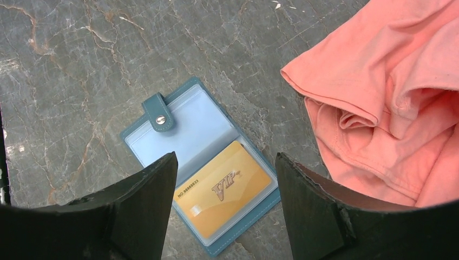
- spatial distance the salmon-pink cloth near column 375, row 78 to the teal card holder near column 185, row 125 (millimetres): 187
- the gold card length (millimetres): 86
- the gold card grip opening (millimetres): 55
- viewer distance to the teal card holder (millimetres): 239
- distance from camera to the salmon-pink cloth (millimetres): 217
